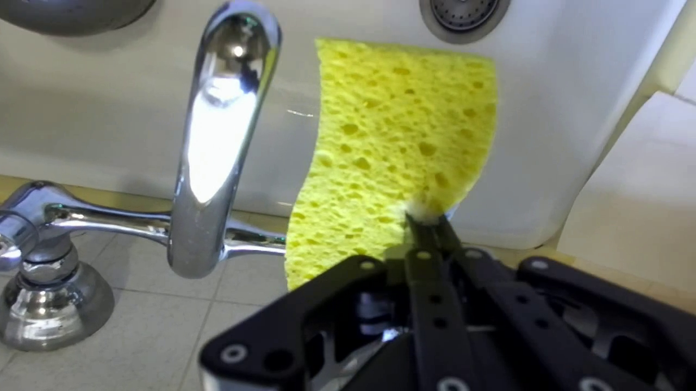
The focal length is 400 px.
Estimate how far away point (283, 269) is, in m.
0.389
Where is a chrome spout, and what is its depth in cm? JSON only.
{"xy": [217, 136], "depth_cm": 16.4}
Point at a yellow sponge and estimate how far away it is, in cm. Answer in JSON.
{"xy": [397, 136], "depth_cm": 14.0}
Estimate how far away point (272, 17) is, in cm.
15.5
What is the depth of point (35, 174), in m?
0.398
